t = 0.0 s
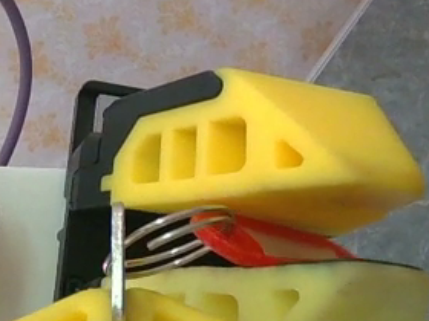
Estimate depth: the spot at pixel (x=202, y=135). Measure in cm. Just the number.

11.7

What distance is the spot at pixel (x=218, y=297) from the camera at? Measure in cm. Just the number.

11.0

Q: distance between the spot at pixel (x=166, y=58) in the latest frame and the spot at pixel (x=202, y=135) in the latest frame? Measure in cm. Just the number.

63.6

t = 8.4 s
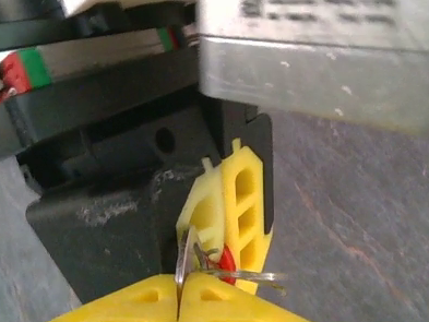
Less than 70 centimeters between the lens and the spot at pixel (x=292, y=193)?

Yes.

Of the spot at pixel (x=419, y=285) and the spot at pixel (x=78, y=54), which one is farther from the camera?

spot at pixel (x=419, y=285)

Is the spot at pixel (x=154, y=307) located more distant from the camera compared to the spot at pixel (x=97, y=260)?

No.

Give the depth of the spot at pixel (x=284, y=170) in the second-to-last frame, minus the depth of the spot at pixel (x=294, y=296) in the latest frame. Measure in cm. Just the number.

-35.0

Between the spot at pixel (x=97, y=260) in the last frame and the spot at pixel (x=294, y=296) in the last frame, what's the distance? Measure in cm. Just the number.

37.7

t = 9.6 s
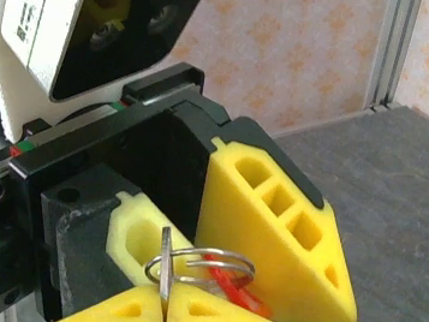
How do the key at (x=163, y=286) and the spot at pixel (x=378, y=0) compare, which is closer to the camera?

key at (x=163, y=286)

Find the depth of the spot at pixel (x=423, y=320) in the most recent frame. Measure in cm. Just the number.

52.7

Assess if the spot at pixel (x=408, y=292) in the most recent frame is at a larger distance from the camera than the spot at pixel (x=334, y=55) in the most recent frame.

No.

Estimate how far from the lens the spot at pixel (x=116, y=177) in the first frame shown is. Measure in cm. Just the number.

13.6

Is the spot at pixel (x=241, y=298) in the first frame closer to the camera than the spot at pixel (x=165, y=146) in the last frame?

Yes.

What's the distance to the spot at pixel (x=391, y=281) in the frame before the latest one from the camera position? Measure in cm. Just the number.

50.2

